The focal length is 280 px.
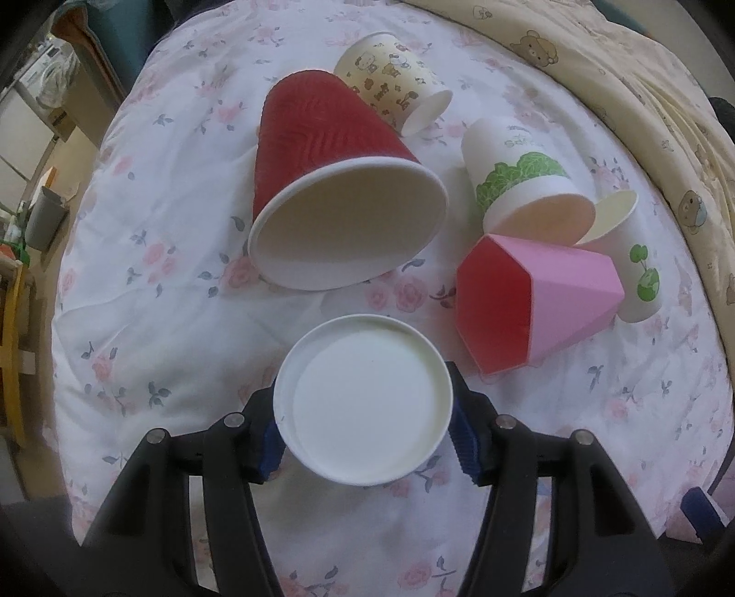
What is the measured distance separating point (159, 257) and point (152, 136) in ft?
0.429

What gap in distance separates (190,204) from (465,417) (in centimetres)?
20.1

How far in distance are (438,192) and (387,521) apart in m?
0.168

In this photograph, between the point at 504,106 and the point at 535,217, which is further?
the point at 504,106

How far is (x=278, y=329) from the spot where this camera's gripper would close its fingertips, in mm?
53

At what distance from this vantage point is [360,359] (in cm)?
8.3

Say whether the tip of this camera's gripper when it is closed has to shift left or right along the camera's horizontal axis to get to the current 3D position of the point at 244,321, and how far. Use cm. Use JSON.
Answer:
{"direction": "left", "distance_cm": 6.8}

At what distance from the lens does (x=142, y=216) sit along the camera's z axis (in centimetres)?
15.3

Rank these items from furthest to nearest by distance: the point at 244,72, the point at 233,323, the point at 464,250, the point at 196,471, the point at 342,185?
the point at 244,72, the point at 464,250, the point at 233,323, the point at 342,185, the point at 196,471

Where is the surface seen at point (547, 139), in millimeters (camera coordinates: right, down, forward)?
(178, -155, 209)

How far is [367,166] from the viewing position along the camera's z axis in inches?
3.20

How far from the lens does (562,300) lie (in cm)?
9.9

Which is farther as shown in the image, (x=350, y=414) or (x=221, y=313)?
(x=221, y=313)

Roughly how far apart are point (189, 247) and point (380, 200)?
126mm

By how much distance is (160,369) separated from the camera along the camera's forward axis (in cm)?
13.0

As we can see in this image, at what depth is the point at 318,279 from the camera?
0.145 metres

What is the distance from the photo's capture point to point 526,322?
0.098m

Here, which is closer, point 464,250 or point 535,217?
point 535,217

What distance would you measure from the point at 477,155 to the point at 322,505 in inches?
8.52

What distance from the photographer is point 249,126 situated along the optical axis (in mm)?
181

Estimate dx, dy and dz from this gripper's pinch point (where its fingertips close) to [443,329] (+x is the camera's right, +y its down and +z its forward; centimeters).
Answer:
(4.2, -1.5, 2.3)

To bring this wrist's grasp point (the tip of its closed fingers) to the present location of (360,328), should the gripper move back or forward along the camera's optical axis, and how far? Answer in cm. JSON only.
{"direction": "back", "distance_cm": 4.3}

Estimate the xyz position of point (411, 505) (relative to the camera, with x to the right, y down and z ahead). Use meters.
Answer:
(0.024, 0.118, 0.125)

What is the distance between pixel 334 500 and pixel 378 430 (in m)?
0.088

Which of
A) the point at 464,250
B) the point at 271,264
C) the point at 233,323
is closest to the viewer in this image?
the point at 271,264

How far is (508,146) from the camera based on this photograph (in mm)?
126

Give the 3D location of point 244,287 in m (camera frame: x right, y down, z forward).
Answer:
(-0.071, -0.004, 0.149)
